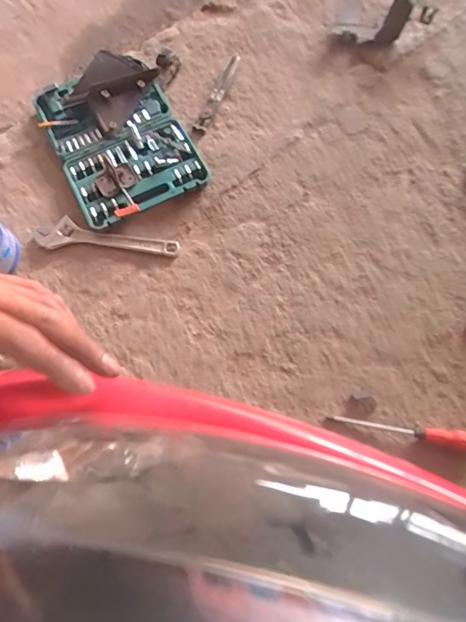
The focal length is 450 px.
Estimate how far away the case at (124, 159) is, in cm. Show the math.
Opposite edges: (75, 79), (136, 213)
True size ≈ 32.4 cm
Apparent size = √((136 − 75)² + (213 − 79)²) = 147 px
Depth = focal length × true size / apparent size = 450 × 32.4 / 147 = 99.2 cm
